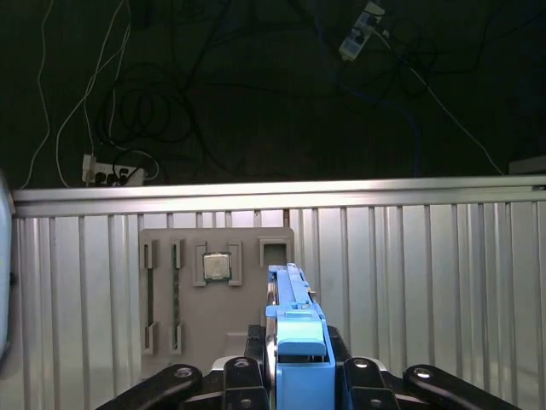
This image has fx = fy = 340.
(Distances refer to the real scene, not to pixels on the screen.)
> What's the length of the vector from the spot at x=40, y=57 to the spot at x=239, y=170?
about 0.87m
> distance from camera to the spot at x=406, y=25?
about 1.32m
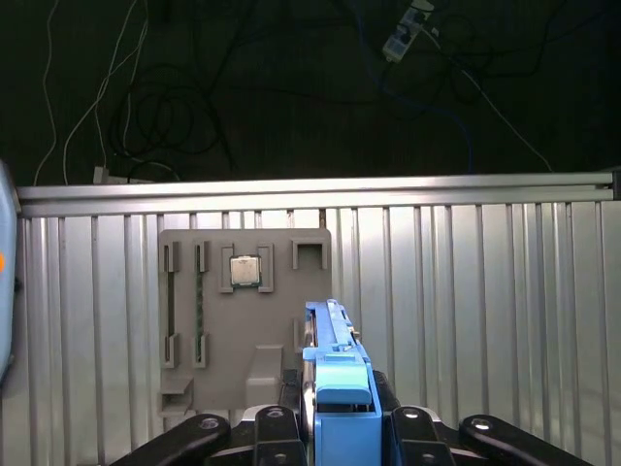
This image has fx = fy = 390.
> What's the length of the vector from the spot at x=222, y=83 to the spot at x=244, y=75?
about 0.08m
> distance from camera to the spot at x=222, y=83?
about 1.29m
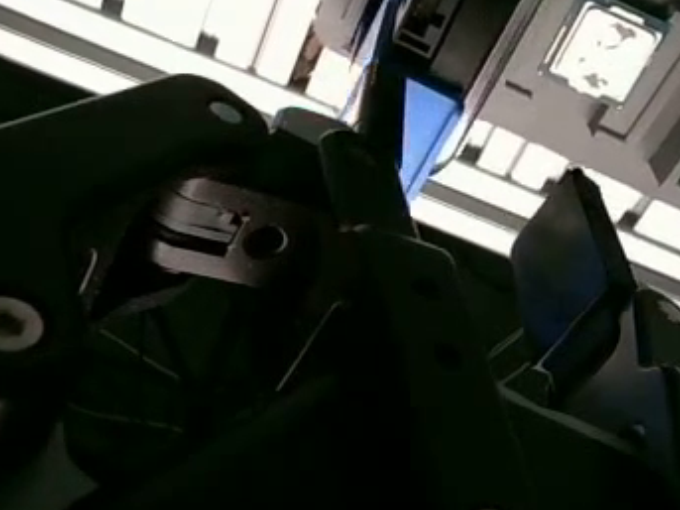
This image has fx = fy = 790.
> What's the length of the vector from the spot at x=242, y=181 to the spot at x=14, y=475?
about 0.05m
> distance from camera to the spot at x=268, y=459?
about 0.07m
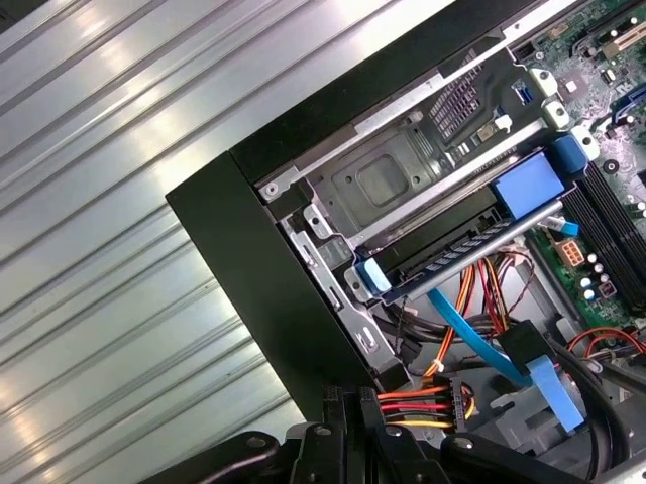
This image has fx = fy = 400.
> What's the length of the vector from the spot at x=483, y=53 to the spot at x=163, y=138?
about 0.28m
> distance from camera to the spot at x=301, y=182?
about 0.18m
